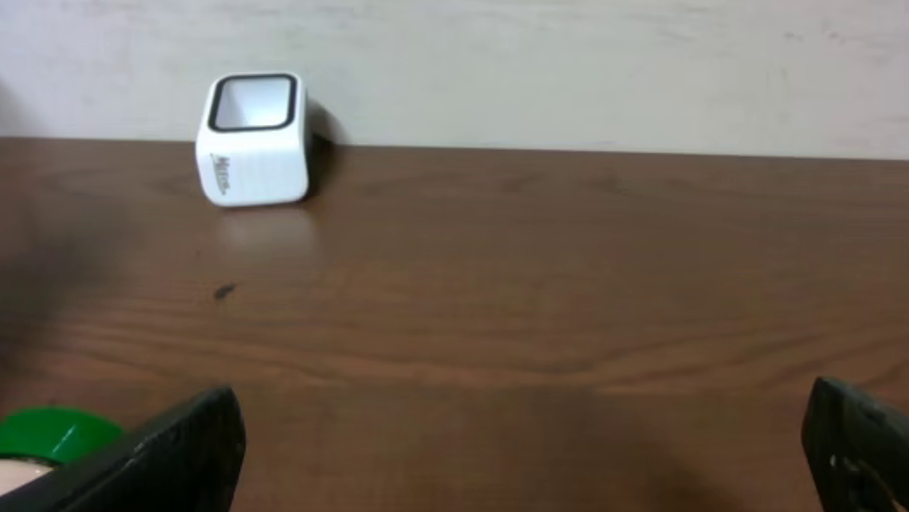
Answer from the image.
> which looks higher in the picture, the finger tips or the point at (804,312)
The point at (804,312) is higher in the picture.
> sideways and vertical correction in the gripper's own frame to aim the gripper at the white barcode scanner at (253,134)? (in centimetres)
Move 22.3cm to the left and 5.2cm down.
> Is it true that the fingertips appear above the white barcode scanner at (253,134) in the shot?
No.
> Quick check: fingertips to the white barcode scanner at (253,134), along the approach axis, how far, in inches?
About 15.2in, forward only.
